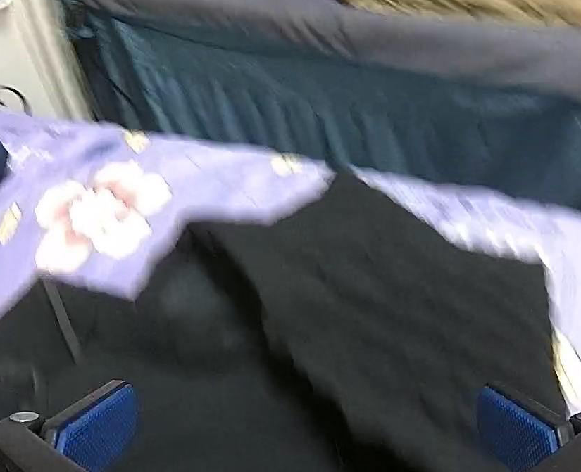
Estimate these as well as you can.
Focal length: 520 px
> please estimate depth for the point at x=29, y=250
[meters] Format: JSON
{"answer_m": 0.518}
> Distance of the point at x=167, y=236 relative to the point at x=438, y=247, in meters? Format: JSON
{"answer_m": 0.306}
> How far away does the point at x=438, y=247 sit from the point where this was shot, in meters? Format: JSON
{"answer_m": 0.325}
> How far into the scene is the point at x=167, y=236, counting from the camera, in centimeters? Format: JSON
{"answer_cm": 53.5}
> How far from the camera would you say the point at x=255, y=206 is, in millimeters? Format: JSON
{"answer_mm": 548}
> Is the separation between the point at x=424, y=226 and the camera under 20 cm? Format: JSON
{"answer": false}
